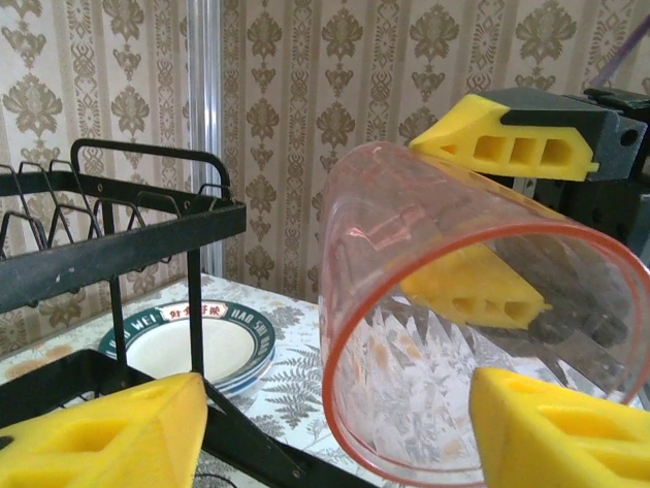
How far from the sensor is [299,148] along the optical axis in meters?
0.691

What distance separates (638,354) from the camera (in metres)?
0.100

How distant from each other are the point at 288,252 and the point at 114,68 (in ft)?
1.315

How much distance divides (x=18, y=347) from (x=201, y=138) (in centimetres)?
42.9

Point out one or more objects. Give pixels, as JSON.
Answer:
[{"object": "tumbler", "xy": [458, 335]}]

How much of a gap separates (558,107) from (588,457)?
12.7 centimetres

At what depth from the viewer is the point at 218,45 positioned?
704mm

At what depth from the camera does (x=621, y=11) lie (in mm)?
466

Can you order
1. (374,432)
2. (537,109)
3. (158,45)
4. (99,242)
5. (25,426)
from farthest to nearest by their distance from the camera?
1. (158,45)
2. (99,242)
3. (537,109)
4. (374,432)
5. (25,426)

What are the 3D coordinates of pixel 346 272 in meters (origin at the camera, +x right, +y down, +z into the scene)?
(0.005, 0.007, 0.103)

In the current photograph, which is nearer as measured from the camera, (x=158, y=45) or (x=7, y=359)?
(x=7, y=359)

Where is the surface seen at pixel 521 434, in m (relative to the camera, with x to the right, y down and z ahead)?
(0.034, 0.033, 0.069)

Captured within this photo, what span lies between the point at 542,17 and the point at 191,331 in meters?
0.551

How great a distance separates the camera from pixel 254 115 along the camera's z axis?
0.713 meters

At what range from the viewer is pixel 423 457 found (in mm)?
113

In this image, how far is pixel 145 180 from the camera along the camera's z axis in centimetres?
67.1

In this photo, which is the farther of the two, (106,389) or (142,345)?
(142,345)

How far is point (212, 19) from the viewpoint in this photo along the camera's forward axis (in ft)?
2.241
